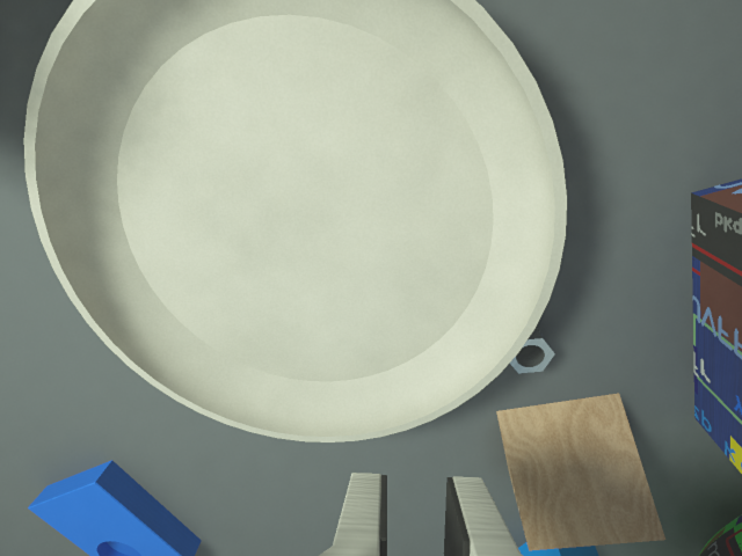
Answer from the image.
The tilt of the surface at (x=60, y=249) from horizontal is 80 degrees.
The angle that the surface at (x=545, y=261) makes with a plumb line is 15 degrees.
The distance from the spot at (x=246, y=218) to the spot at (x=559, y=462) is 163 millimetres.
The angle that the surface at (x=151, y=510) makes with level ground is 90 degrees.
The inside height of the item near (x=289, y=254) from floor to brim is 17 millimetres.
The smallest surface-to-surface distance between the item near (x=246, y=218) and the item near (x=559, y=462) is 37 millimetres.
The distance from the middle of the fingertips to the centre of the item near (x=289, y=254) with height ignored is 71 millimetres.
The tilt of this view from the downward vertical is 27 degrees.
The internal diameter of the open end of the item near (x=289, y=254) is 165 millimetres.
